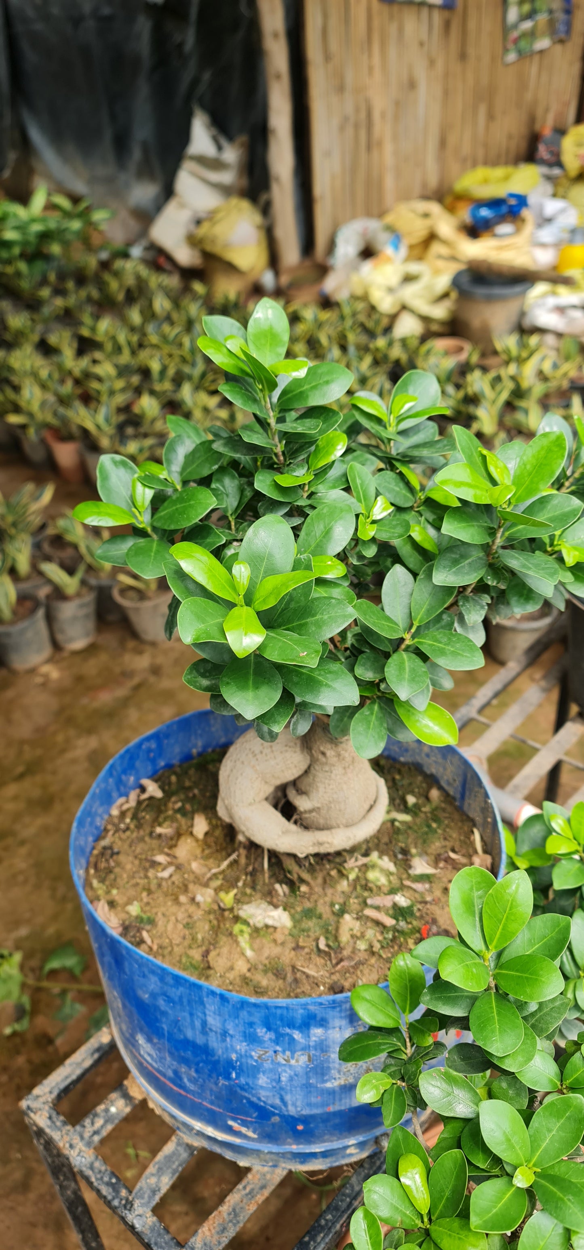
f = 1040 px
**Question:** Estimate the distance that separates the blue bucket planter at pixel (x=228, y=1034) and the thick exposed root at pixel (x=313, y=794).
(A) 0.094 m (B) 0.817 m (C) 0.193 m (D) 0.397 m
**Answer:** C

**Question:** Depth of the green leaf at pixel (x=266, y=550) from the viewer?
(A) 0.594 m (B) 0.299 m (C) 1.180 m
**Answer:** A

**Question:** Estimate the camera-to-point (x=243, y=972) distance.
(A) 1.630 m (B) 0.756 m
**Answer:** B

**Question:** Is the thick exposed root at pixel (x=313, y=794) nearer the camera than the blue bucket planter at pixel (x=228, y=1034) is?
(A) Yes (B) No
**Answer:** B

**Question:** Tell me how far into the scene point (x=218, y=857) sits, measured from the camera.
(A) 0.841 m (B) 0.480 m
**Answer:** A

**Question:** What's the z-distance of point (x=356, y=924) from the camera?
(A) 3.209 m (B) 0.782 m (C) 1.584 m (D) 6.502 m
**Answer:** B

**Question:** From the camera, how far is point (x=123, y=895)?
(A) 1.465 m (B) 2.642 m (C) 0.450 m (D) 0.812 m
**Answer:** D

